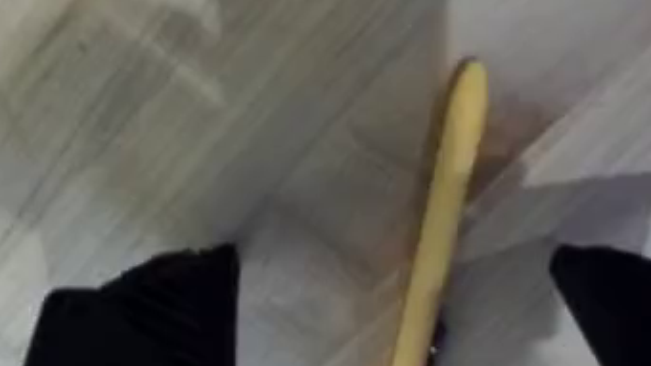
which nearer the spot at (152, 35) vs the tan-yellow pen seen at (435, 240): The spot at (152, 35)
nearest to cam (the spot at (339, 56)|the spot at (560, 202)): The spot at (339, 56)
the spot at (244, 177) distance from viewpoint: 7.7 in
d(the tan-yellow pen seen at (435, 240), the spot at (152, 35)): 3.9 in
sensor-to-spot at (452, 209) distance: 8.0 in
